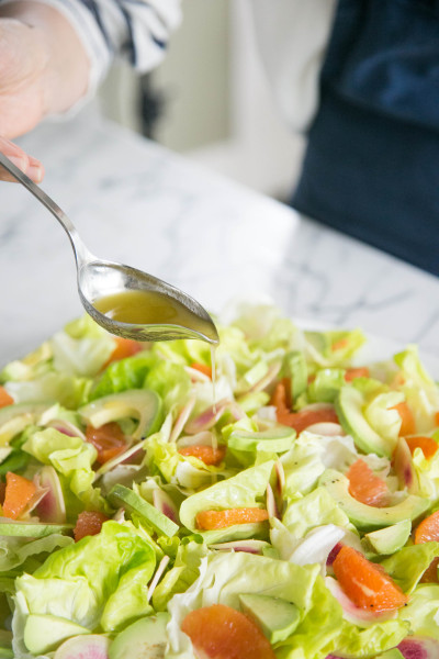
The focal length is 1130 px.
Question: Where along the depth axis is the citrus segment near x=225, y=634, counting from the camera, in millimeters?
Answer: 620 millimeters.

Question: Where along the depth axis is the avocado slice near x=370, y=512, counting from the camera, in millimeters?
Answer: 709 millimeters.

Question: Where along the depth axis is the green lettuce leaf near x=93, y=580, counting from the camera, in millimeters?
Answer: 655 millimeters.

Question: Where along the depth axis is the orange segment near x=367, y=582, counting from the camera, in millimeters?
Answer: 657 millimeters.

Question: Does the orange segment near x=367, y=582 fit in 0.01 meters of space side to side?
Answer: No.

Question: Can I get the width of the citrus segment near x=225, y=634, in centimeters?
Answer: 2.8 centimeters.

